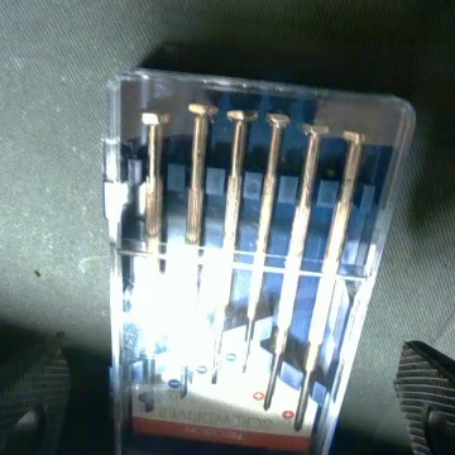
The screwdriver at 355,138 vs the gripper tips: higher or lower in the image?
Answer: In the image, the screwdriver at 355,138 appears higher than the gripper tips.
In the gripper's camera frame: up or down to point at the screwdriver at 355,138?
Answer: The answer is up.
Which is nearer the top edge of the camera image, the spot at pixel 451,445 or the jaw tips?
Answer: The jaw tips are nearer the top of the camera image than the spot at pixel 451,445.
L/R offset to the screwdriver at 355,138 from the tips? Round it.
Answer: Maybe 3 cm to the right.
